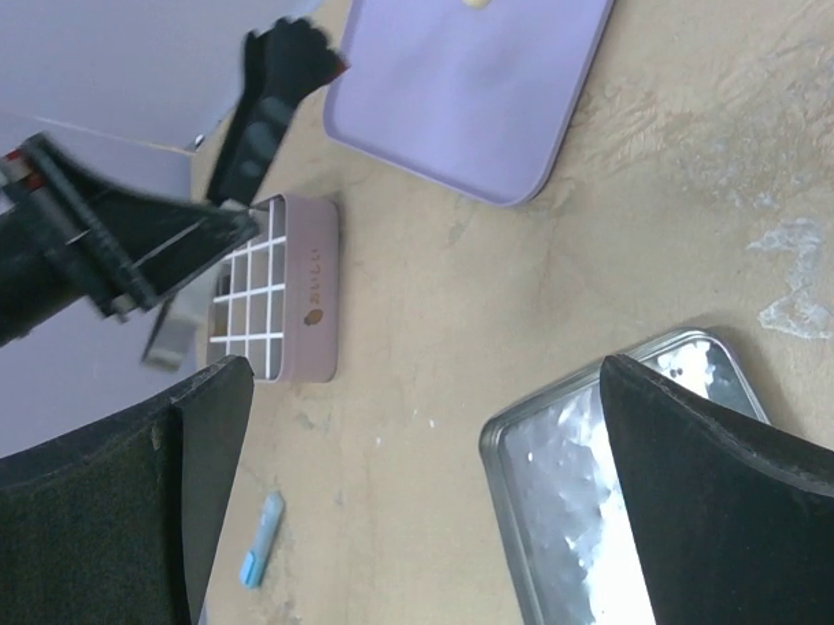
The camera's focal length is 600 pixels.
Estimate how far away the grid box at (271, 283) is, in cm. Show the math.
True size ≈ 18.2 cm
Edges: (264, 380), (278, 195)
Size in the image = √((278 − 264)² + (380 − 195)²) = 186 px
Depth = focal length × true size ÷ size in the image = 600 × 18.2 ÷ 186 = 58.7 cm
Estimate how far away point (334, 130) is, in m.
0.595
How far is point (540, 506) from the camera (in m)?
0.379
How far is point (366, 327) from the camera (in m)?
0.542
